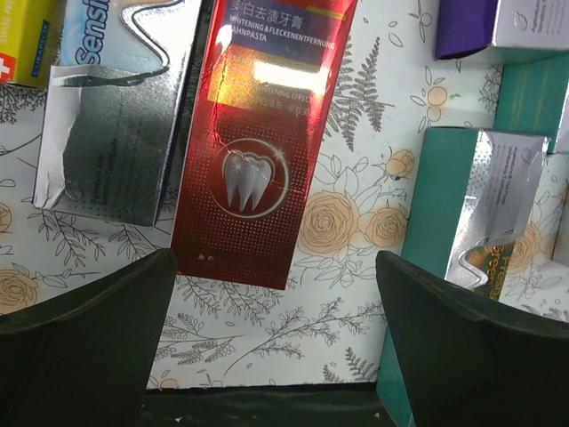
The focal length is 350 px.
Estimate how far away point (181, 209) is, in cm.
14.5
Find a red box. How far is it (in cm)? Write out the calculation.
Pixel: (276, 51)
Edge pixels: (193, 119), (318, 148)
Span in the image = √((318 − 193)² + (148 − 119)²) = 128 px
True span ≈ 5.3 cm
Depth = focal length × true span ÷ span in the image = 350 × 5.3 ÷ 128 = 14.5 cm
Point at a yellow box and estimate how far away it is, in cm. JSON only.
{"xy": [30, 22], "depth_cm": 12.7}
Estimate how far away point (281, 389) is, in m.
0.23
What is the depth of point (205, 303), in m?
0.20
